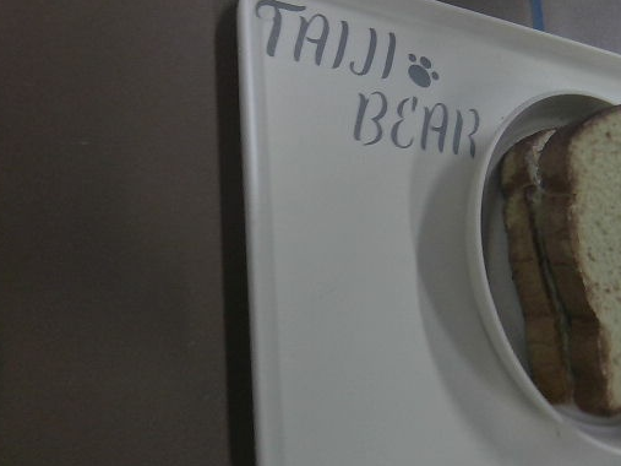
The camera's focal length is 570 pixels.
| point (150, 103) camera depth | 240 mm |
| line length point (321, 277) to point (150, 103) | 107 mm |
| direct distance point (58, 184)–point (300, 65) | 127 mm |
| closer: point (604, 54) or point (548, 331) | Point (548, 331) |
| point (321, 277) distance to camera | 259 mm |
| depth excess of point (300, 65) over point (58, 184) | 61 mm |
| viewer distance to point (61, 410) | 202 mm |
